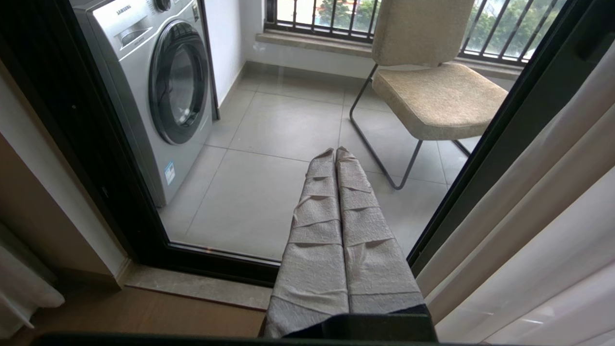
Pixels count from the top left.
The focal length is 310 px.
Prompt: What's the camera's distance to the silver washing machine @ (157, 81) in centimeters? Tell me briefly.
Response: Approximately 92.7 cm.

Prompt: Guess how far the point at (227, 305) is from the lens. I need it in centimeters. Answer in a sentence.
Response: The point at (227, 305) sits about 99.4 cm away.

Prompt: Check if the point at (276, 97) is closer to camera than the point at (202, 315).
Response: No.

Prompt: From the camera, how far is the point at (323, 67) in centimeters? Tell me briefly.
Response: Approximately 177.7 cm.

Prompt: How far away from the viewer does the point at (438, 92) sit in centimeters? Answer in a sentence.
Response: Its depth is about 126.9 cm.

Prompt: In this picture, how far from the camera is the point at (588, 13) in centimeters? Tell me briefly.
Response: Roughly 36.4 cm from the viewpoint.

